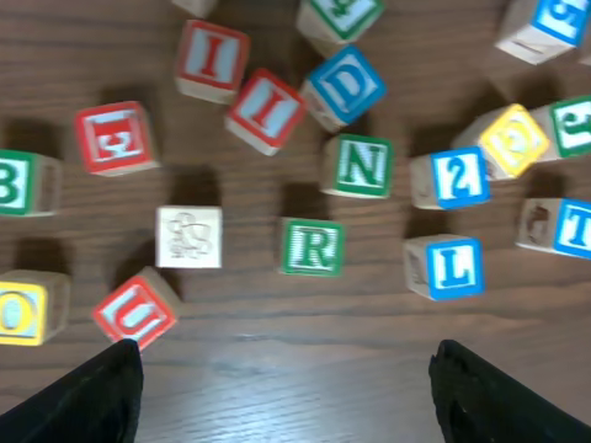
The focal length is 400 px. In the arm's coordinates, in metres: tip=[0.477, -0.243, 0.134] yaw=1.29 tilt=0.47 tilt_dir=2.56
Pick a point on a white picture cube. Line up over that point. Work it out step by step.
White picture cube: at (190, 236)
Spot straight below the gripper: (247, 277)
Error right in the picture ≈ -0.030 m
Error up in the picture ≈ 0.025 m
Picture right, in the arm's axes = (cos(yaw), sin(yaw)) = (cos(1.29), sin(1.29)) = (0.277, 0.961)
Picture up, in the arm's axes = (-sin(yaw), cos(yaw)) = (-0.961, 0.277)
Move = error right * picture right + error up * picture up = -0.030 * (0.277, 0.961) + 0.025 * (-0.961, 0.277) = (-0.032, -0.022) m
New position = tip + move = (0.477, -0.243) + (-0.032, -0.022) = (0.445, -0.265) m
Distance to move = sqrt((-0.032)^2 + (-0.022)^2) = 0.039 m
Already lined up (within 0.02 m)? 0.039 >= 0.02, so no
